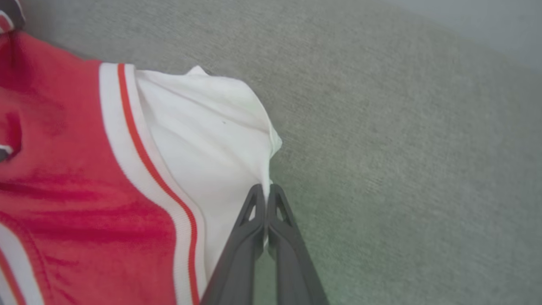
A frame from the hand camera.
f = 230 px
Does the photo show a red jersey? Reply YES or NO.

YES

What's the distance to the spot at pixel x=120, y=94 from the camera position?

I'd say 126 millimetres.

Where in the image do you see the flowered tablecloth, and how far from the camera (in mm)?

I don't see any flowered tablecloth in this image.

